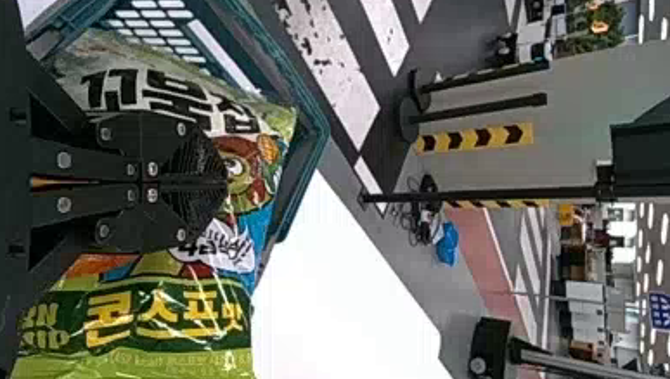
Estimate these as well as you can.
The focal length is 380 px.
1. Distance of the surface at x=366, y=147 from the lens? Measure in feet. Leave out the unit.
7.2
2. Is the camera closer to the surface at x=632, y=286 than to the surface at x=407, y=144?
No.
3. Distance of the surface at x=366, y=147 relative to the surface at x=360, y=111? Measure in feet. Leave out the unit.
0.7
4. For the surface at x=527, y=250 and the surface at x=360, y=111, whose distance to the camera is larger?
surface at x=527, y=250
